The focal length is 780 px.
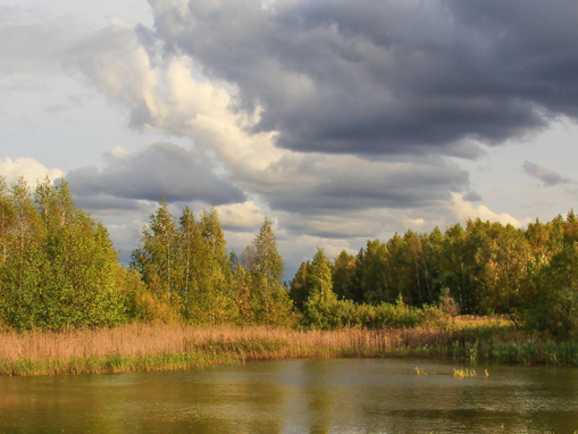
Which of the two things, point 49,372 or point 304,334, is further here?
point 304,334

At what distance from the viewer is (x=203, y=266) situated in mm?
50173

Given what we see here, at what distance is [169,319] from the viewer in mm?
41031

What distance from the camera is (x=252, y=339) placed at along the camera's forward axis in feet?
115

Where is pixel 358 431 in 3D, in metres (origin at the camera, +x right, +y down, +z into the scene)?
(1.19, 3.70, 13.29)

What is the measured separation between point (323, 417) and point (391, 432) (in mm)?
2443

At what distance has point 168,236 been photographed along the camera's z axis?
167 feet

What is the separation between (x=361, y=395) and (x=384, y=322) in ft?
83.2

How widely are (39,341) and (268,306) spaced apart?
2336 centimetres

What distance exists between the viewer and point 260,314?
48.0 metres

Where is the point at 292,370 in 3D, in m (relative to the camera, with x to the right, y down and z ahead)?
(0.12, 5.67, 28.40)

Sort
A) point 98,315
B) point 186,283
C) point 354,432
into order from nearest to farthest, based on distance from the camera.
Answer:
1. point 354,432
2. point 98,315
3. point 186,283

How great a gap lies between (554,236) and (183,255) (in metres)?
41.7

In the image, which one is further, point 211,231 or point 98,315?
point 211,231

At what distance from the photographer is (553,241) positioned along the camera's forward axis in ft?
239

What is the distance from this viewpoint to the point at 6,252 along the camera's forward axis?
4272 centimetres

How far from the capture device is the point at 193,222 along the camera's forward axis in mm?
51658

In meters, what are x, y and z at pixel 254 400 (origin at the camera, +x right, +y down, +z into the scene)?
(-0.82, 4.39, 18.43)

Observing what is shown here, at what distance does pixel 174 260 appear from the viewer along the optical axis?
50.3m

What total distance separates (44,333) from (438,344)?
1956 centimetres

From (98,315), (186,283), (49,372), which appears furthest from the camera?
(186,283)

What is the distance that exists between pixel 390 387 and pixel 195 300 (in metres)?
27.6

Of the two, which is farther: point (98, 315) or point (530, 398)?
point (98, 315)
